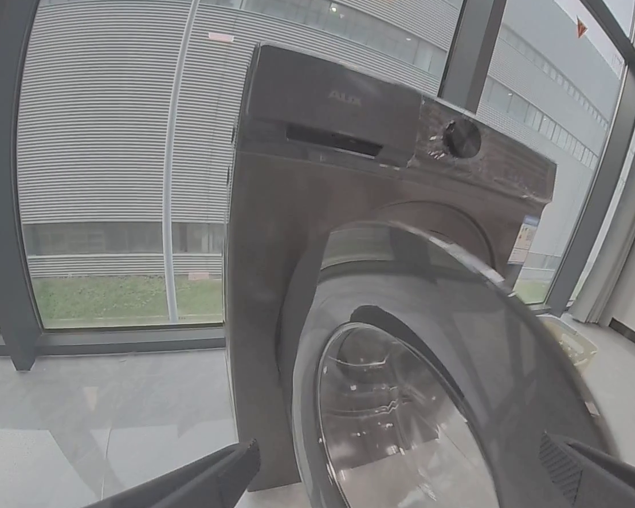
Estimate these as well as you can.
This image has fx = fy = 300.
Estimate the true distance between pixel (x=595, y=287) and pixel (x=519, y=236). Answer in cm. Format: JSON
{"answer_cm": 194.8}
Give me the difference in range between pixel (x=595, y=287) and pixel (x=266, y=420), the first being farther. Answer in cm. Format: JSON
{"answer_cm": 108.3}
I want to know how far pixel (x=133, y=163) is from the camera. Answer in cm. Format: JSON
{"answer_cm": 85.6}
Could you work out the distance between pixel (x=598, y=369) and pixel (x=287, y=319) in cm? Format: JSON
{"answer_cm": 180.2}
Ranking pixel (x=519, y=236) and pixel (x=287, y=319) by distance from the camera, which comes out farther? Format: JSON
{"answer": "pixel (x=519, y=236)"}
I want to know how far pixel (x=598, y=369) is from the camera. Answer in cm. Format: JSON
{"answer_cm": 109.0}
